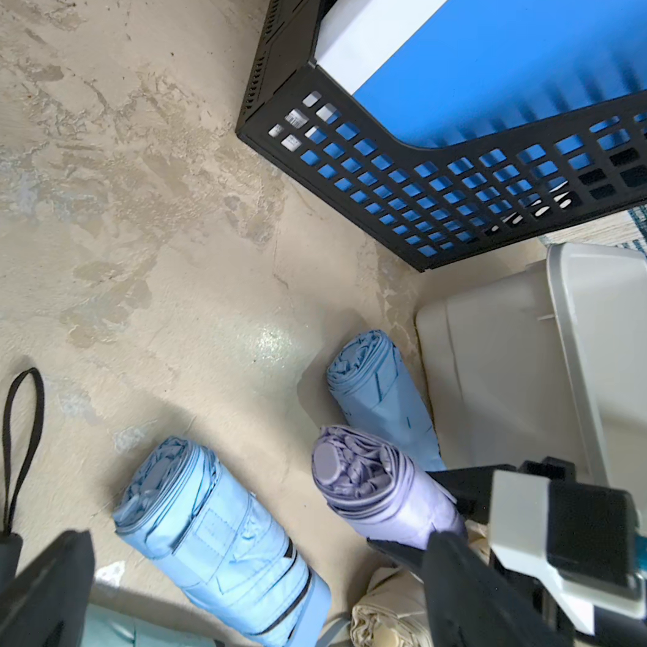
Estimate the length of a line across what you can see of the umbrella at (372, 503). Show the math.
Physical size ≈ 4.7 cm
Opposite edges: (352, 527), (411, 460)
Size in the image = sqrt((411 - 352)^2 + (527 - 460)^2) = 89 px
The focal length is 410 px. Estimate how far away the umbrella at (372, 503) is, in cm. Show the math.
Distance from the camera = focal length * physical size / size in the image = 410 * 4.7 / 89 = 21.7 cm
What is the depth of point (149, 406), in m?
0.257
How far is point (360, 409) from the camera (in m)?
0.326
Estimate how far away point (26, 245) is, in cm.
23.3
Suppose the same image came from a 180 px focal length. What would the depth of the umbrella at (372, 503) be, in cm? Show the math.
Distance from the camera = focal length * physical size / size in the image = 180 * 4.7 / 89 = 9.5 cm
